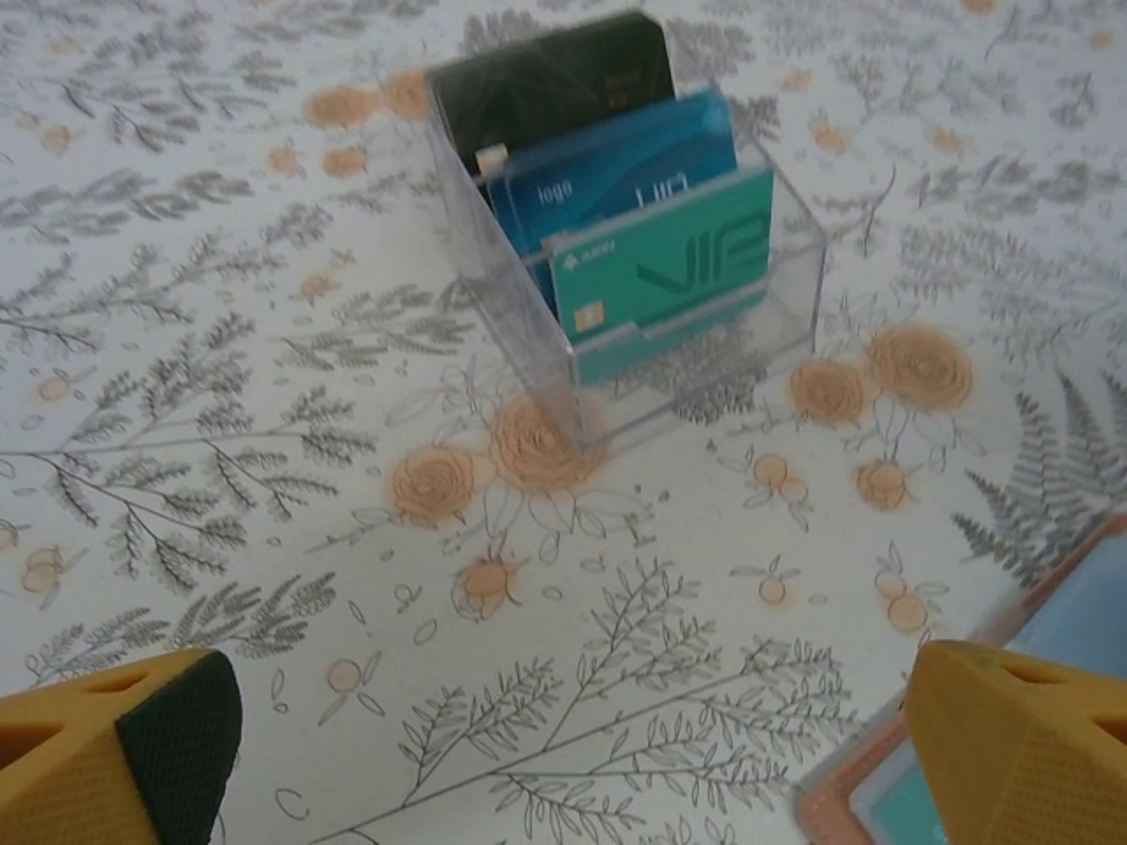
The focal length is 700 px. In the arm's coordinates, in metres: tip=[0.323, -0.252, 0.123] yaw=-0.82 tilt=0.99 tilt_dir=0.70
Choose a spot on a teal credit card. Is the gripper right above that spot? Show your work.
Teal credit card: pixel (636, 271)
Where the gripper would land: (545, 764)
Gap right in the picture ≈ 0.029 m
Gap up in the picture ≈ 0.143 m
Picture right, in the arm's axes = (cos(yaw), sin(yaw)) = (cos(-0.82), sin(-0.82)) = (0.682, -0.731)
Picture up, in the arm's axes = (-sin(yaw), cos(yaw)) = (0.731, 0.682)
Move = gap right × picture right + gap up × picture up = 0.029 × (0.682, -0.731) + 0.143 × (0.731, 0.682) = (0.124, 0.076) m
New position = tip + move = (0.323, -0.252) + (0.124, 0.076) = (0.447, -0.176) m
Distance to move = √(0.124² + 0.076²) = 0.145 m
Lined up (within 0.02 m)? 0.145 ≥ 0.02, so no
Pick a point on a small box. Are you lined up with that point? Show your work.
Small box: pixel (604, 382)
Where the gripper would land: (545, 764)
Gap right in the picture ≈ 0.021 m
Gap up in the picture ≈ 0.124 m
Picture right, in the arm's axes = (cos(yaw), sin(yaw)) = (cos(-0.82), sin(-0.82)) = (0.682, -0.731)
Picture up, in the arm's axes = (-sin(yaw), cos(yaw)) = (0.731, 0.682)
Move = gap right × picture right + gap up × picture up = 0.021 × (0.682, -0.731) + 0.124 × (0.731, 0.682) = (0.105, 0.069) m
New position = tip + move = (0.323, -0.252) + (0.105, 0.069) = (0.428, -0.183) m
Distance to move = √(0.105² + 0.069²) = 0.126 m
Lined up (within 0.02 m)? 0.126 ≥ 0.02, so no
